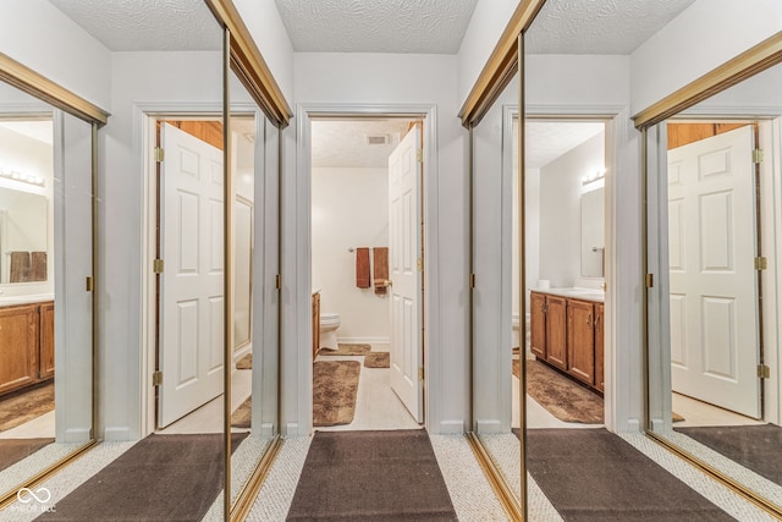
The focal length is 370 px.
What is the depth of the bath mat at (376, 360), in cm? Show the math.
Edge pixels: (364, 360), (389, 359)
Actual size ≈ 28.1 cm
Size in the image = √((389 − 364)² + (360 − 359)²) = 25 px
Distance from the camera = focal length × actual size / size in the image = 370 × 28.1 / 25 = 415.9 cm
